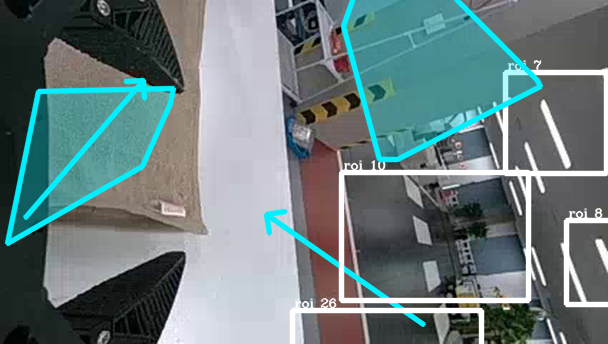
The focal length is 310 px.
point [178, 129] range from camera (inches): 12.6
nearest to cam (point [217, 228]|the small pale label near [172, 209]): small pale label near [172, 209]
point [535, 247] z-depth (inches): 383.4
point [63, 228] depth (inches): 8.9
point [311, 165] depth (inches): 103.2
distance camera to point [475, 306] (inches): 292.4
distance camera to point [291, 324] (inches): 17.0
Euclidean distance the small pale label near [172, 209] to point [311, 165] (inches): 92.9
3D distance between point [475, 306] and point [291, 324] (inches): 339.7
